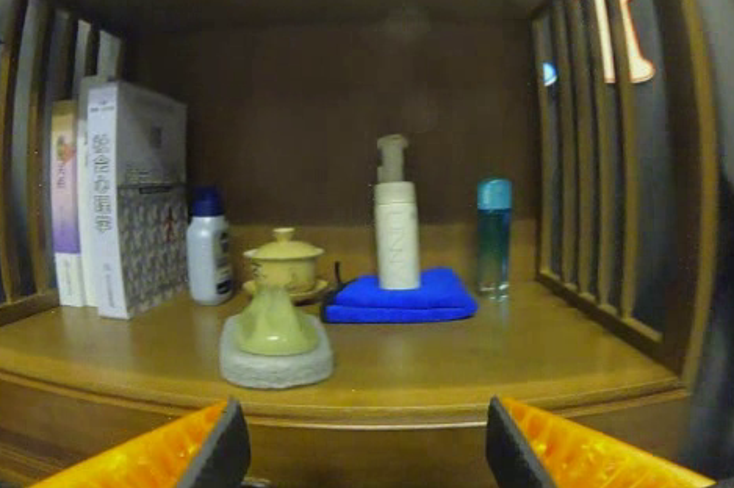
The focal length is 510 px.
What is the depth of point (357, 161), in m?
0.728
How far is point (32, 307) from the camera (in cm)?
43.5
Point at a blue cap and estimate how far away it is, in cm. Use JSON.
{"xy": [495, 190], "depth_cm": 61.4}
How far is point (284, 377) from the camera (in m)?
0.304
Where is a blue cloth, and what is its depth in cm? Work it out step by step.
Position in the image: (438, 299)
Edge pixels: (333, 300), (469, 293)
Span in pixels = √((469 − 333)² + (300 − 293)²) = 136 px
Physical span ≈ 14.0 cm
Depth = focal length × physical span ÷ span in pixels = 510 × 14.0 ÷ 136 = 52.5 cm
